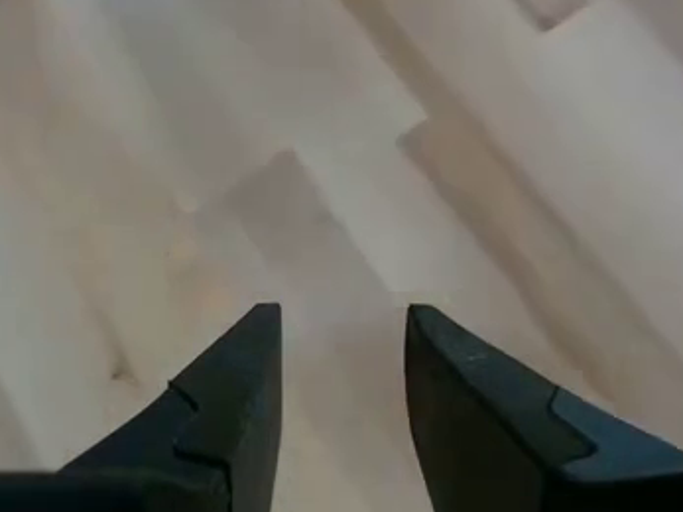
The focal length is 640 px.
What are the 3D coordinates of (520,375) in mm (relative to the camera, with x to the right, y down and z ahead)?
(22, 15, 82)

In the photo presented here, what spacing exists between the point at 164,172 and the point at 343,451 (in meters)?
0.11

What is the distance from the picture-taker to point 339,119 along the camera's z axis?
214 millimetres

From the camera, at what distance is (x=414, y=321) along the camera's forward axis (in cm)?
10.3

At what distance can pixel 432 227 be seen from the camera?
0.21 m

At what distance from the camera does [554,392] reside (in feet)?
0.25

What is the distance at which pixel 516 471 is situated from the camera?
69 mm

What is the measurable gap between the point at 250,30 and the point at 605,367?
0.16 m

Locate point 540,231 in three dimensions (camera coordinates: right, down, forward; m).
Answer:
(0.060, -0.008, 0.201)

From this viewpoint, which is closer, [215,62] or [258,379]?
[258,379]

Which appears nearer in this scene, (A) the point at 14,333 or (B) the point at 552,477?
(B) the point at 552,477

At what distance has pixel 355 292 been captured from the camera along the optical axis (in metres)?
0.21

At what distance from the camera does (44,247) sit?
22.7 cm

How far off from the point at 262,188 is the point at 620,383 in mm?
125

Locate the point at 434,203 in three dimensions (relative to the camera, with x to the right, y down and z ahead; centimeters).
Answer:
(2.9, -1.7, 20.7)

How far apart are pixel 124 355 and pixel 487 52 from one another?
157mm

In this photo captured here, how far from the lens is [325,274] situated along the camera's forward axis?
0.21 metres

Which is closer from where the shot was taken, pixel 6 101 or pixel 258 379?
pixel 258 379

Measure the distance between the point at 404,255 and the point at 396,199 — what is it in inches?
0.71

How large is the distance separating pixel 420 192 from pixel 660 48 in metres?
0.08

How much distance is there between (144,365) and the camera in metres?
0.22
